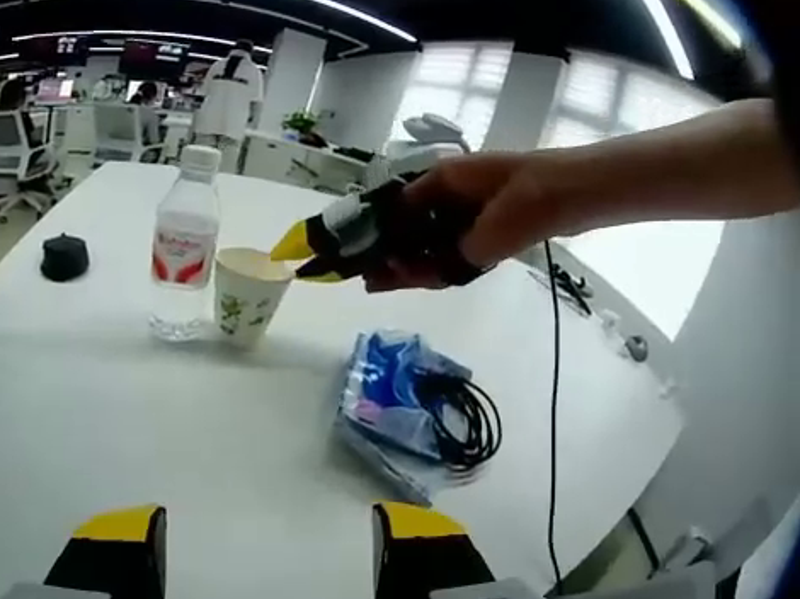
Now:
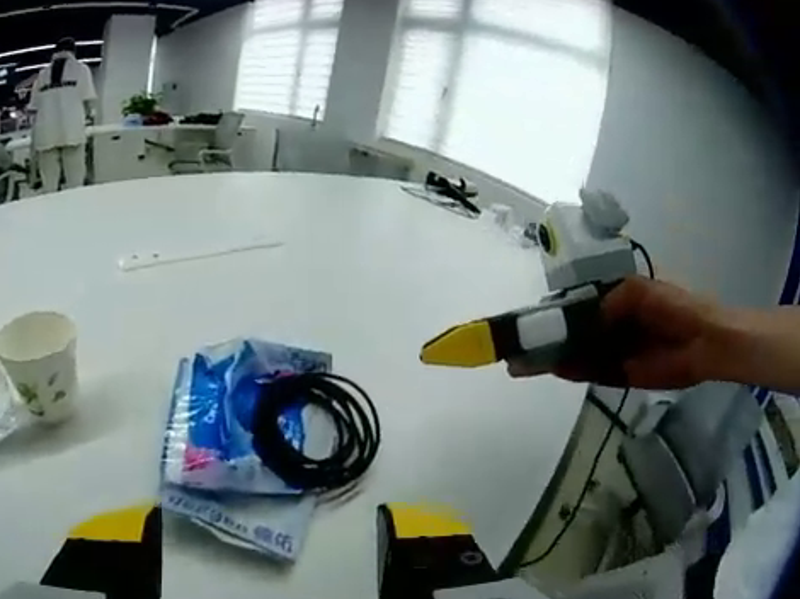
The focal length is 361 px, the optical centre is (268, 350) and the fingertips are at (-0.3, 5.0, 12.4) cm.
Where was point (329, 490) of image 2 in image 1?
[455, 468]
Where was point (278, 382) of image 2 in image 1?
[432, 376]
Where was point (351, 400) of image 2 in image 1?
[481, 408]
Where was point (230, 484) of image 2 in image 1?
[395, 433]
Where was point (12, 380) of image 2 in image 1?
[216, 293]
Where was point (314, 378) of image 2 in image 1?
[458, 382]
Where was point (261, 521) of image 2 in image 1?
[406, 471]
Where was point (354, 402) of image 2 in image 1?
[483, 410]
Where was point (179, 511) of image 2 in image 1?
[355, 437]
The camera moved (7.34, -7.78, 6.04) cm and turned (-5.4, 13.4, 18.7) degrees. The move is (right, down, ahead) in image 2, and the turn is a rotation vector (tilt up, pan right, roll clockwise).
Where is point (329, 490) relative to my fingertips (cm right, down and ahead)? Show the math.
Match in image 1: (455, 468)
Lens distortion: significant, but it mostly cancels in the depth
With the camera's turn undone = (455, 468) rotated by (5.4, -13.4, -18.7) degrees = (376, 377)
Disparity in y = 377 − 490 = -113 px
Pixels from centre = 377 − 350 = 27 px
Depth = (focal length × move down − pixels from centre × move ahead) ÷ disparity = (361 × (-7.78) − 27 × 6.04) ÷ (-113) = (-2808.58 − 163.08) ÷ (-113) = -2971.66 ÷ (-113) = 26.3 cm
Right of the camera ≈ 4.7 cm
Down from the camera ≈ 10.9 cm
From the fingertips = (right, down, depth) − fingertips = (4.7, 10.9, 26.3) − (-0.3, 5.0, 12.4) = (5.0, 5.9, 13.9) cm
Between the fingers? no
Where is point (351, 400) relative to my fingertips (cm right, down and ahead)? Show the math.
Match in image 1: (481, 408)
Lens distortion: significant, but it mostly cancels in the depth
With the camera's turn undone = (481, 408) rotated by (5.4, -13.4, -18.7) degrees = (381, 319)
Disparity in y = 319 − 400 = -81 px
Pixels from centre = 319 − 350 = -31 px
Depth = (focal length × move down − pixels from centre × move ahead) ÷ disparity = (361 × (-7.78) − (-31) × 6.04) ÷ (-81) = (-2808.58 − (-187.24)) ÷ (-81) = -2621.34 ÷ (-81) = 32.4 cm
Right of the camera ≈ 7.6 cm
Down from the camera ≈ 4.6 cm
From the fingertips = (right, down, depth) − fingertips = (7.6, 4.6, 32.4) − (-0.3, 5.0, 12.4) = (7.9, -0.4, 20.0) cm
Between the fingers? no
